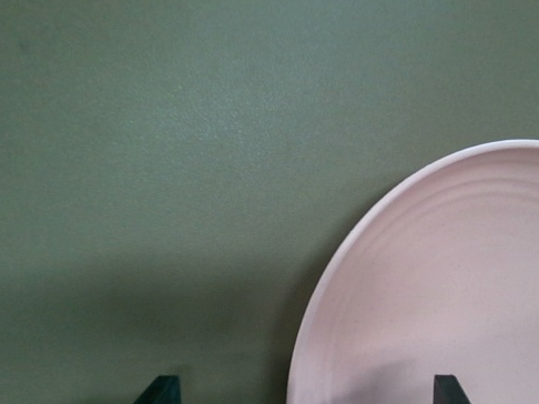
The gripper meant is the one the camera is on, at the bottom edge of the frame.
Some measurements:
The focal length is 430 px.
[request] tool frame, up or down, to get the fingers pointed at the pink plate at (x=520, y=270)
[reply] Up
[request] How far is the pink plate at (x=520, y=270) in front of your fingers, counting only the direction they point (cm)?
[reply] 3.7 cm
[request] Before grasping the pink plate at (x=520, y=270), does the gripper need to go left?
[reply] No
